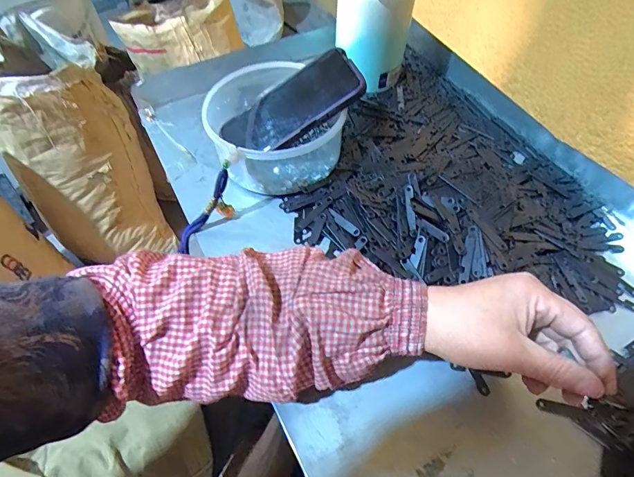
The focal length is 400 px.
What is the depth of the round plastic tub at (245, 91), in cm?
44.6
